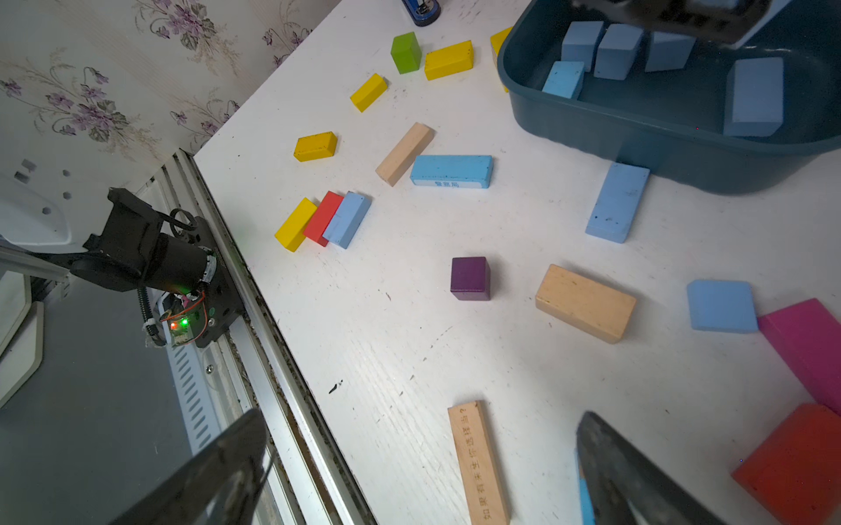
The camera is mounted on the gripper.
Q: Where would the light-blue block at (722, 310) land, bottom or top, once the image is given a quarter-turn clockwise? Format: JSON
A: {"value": "bottom"}
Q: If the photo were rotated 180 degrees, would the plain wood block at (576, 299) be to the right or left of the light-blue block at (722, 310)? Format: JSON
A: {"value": "right"}
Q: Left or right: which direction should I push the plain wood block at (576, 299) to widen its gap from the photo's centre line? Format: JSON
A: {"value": "right"}
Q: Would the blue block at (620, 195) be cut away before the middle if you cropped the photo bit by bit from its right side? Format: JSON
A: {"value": "yes"}
